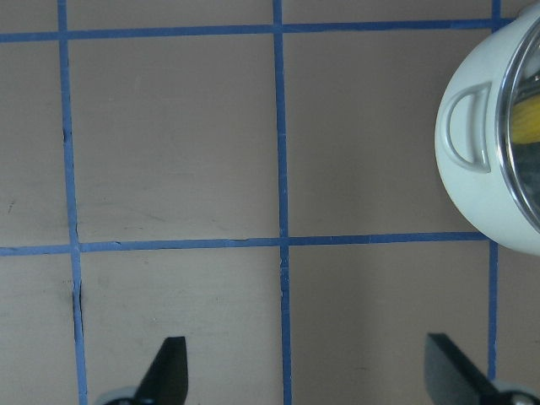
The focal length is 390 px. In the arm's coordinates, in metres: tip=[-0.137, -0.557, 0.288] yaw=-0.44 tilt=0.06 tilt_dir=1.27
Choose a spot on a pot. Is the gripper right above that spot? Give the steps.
Pot: pixel (466, 133)
Spot straight below the gripper: (285, 242)
Offset right in the image ≈ 0.153 m
Offset up in the image ≈ 0.109 m
Image right, in the arm's axes = (cos(yaw), sin(yaw)) = (cos(-0.44), sin(-0.44)) = (0.905, -0.426)
Image up, in the arm's axes = (-sin(yaw), cos(yaw)) = (0.426, 0.905)
Move = offset right × image right + offset up × image up = 0.153 × (0.905, -0.426) + 0.109 × (0.426, 0.905) = (0.185, 0.033) m
Goal = tip + move = (-0.137, -0.557) + (0.185, 0.033) = (0.048, -0.524) m
Distance to move = √(0.185² + 0.033²) = 0.188 m
Lined up (within 0.02 m)? 0.188 ≥ 0.02, so no
